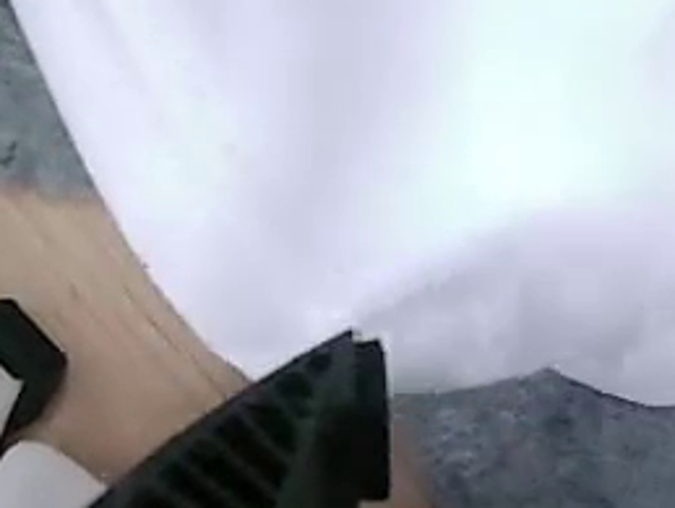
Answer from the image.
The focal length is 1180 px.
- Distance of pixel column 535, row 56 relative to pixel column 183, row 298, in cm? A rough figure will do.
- 6cm
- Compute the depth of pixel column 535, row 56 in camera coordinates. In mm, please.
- 151mm
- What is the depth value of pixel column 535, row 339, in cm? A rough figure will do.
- 17cm
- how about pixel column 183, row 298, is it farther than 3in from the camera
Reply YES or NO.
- YES
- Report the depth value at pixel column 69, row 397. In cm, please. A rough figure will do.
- 20cm
